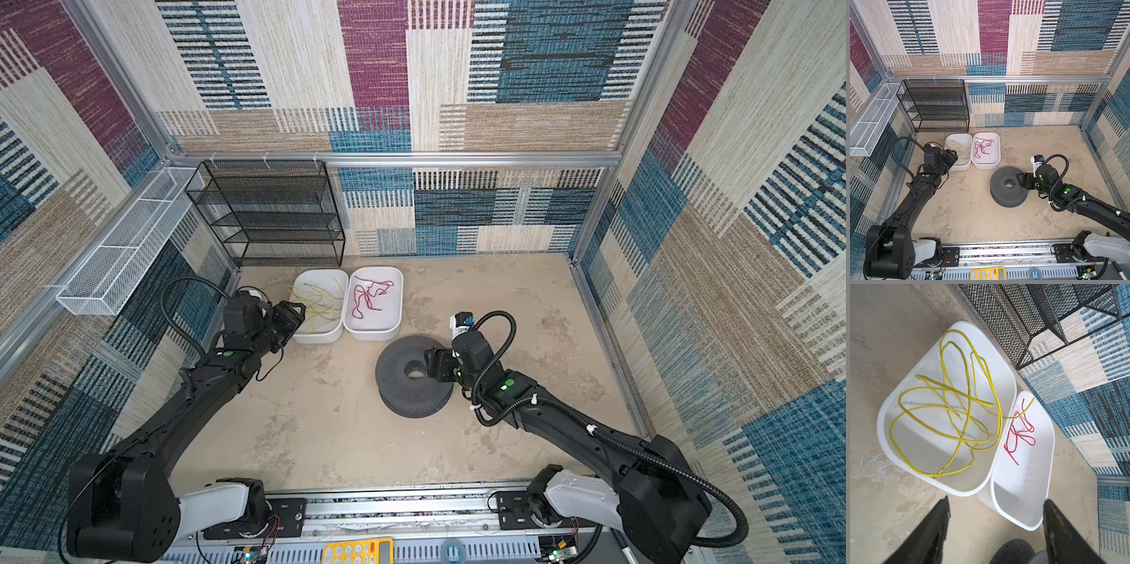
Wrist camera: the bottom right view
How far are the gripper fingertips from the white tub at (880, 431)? 131 mm.
